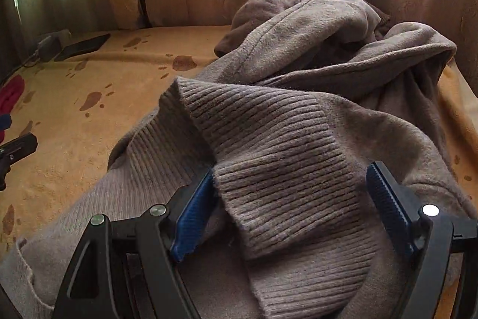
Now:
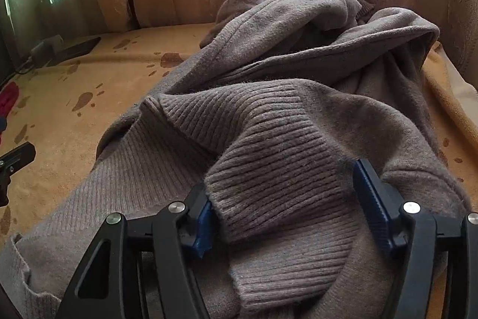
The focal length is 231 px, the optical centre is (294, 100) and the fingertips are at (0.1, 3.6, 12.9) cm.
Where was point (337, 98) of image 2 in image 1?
[360, 113]
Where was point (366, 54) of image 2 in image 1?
[388, 72]
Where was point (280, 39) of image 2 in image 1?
[302, 52]
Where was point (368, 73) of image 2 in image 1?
[389, 91]
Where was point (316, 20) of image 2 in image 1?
[337, 33]
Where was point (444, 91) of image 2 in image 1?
[456, 107]
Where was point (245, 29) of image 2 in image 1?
[266, 41]
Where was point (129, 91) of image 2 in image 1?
[141, 94]
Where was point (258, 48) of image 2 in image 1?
[280, 61]
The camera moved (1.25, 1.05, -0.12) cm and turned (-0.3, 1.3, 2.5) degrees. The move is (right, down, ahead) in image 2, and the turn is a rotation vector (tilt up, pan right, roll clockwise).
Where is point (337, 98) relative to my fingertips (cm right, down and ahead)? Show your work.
Match in image 1: (360, 113)
Lens distortion: too large to triangulate
Estimated depth ≈ 13.4 cm
Right of the camera = (x - centre x) × depth / focal length = (337 - 294) × 13.4 / 231 = 2.5 cm
Down from the camera = (y - centre y) × depth / focal length = (98 - 100) × 13.4 / 231 = -0.1 cm
Offset = (right, down, depth) - fingertips = (2.5, -0.1, 13.4) - (0.1, 3.6, 12.9) = (2.4, -3.7, 0.5) cm
If I closed now, would that point be between the fingertips? no
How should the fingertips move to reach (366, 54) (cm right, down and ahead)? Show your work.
Match in image 1: (388, 72)
Lens distortion: too large to triangulate
Estimated depth ≈ 16.7 cm
Right of the camera ≈ 5.5 cm
Down from the camera ≈ -3.5 cm
Offset = (right, down, depth) - fingertips = (5.5, -3.5, 16.7) - (0.1, 3.6, 12.9) = (5.4, -7.1, 3.8) cm
If I closed now, would that point be between the fingertips? no
